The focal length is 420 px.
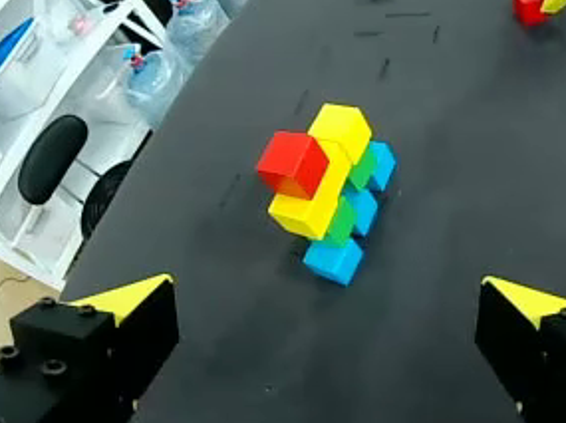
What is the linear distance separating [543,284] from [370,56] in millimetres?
301

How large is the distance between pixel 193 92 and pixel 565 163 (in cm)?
46.3

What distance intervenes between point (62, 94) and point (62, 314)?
1.57 meters

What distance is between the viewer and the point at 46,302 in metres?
0.08

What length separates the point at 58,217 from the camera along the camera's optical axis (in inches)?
59.83

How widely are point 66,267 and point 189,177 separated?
1382 millimetres

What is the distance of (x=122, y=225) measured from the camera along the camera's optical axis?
0.48 metres

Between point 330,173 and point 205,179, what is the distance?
215 millimetres

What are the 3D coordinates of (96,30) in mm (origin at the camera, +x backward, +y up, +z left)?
(-1419, 669, 755)

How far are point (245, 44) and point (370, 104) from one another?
0.25 metres

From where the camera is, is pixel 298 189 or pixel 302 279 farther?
pixel 302 279

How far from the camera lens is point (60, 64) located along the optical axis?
1.34 m

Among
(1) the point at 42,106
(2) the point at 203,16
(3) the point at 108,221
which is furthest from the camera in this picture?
(2) the point at 203,16

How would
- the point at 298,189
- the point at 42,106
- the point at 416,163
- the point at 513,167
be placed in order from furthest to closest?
1. the point at 42,106
2. the point at 416,163
3. the point at 513,167
4. the point at 298,189

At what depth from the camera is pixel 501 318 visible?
0.313 ft

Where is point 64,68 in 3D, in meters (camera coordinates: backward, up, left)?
(-1.361, 0.494, 0.840)

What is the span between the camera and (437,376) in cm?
25.9

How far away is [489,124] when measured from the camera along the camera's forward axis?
324mm

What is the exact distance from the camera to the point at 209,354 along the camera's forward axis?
35.1cm

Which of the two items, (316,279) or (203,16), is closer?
(316,279)

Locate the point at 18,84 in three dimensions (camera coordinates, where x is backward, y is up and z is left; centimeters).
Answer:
(-120.5, 38.8, 93.7)

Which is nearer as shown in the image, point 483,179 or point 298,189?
point 298,189

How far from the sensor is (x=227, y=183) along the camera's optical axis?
43.8 cm
